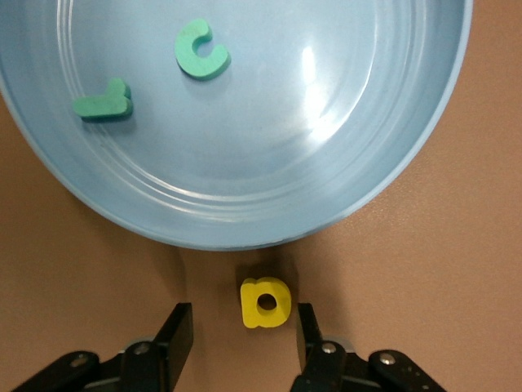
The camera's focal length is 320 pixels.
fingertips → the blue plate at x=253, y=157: 8.4 centimetres
